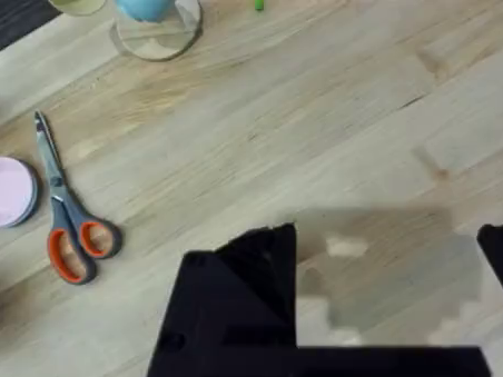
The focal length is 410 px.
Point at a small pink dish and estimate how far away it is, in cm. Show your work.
Pixel: (1, 194)
Edge pixels: (1, 157), (1, 226)
Apparent span = 226 - 157 = 69 px
Actual span: about 7.9 cm
Depth = focal length * actual span / apparent span = 410 * 7.9 / 69 = 46.9 cm
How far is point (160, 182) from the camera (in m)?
0.456
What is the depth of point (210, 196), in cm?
44.8
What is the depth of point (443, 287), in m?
0.408
